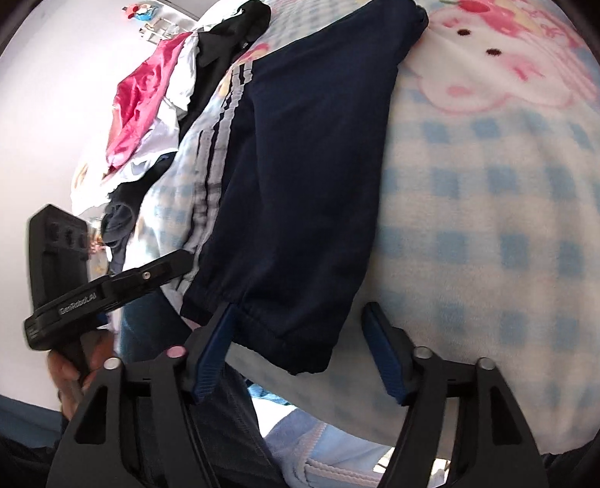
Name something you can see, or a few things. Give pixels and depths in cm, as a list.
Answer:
- pants [298,168]: 12.2 cm

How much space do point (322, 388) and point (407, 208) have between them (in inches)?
4.18

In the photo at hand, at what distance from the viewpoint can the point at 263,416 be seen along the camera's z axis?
1.152 ft

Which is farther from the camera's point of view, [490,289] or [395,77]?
[395,77]

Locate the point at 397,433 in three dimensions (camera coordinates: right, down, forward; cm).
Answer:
(5.1, 9.8, 8.5)

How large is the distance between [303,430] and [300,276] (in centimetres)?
29.4

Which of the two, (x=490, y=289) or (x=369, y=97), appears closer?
(x=490, y=289)

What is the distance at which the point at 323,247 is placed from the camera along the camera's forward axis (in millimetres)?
111

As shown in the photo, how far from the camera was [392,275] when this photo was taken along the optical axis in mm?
95

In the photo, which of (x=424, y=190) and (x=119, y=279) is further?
(x=119, y=279)

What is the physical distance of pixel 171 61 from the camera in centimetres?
27.0

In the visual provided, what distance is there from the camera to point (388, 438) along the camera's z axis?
89 mm

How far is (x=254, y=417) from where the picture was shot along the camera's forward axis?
0.814 ft

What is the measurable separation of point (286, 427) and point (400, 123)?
0.402 metres

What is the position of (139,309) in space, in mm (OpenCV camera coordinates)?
(-196, 80, 232)

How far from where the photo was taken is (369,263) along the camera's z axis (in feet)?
0.340

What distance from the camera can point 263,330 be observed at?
0.370 feet

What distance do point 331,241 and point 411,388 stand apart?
0.073m
